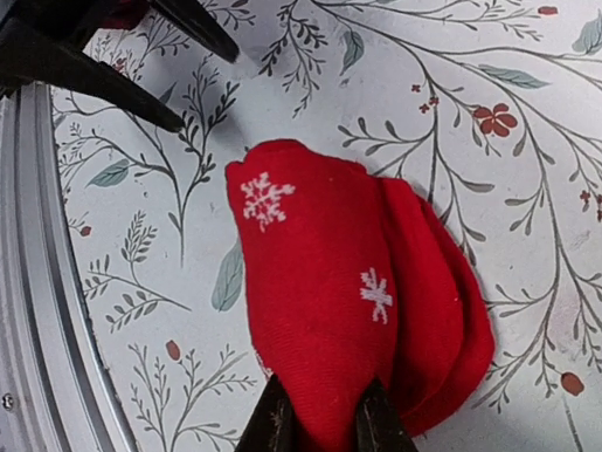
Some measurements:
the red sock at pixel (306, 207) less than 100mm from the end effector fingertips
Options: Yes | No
Yes
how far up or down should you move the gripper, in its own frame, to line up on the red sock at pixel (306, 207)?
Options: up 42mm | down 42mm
up 42mm
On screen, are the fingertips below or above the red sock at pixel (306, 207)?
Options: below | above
below
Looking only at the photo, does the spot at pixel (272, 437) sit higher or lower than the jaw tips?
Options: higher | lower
lower
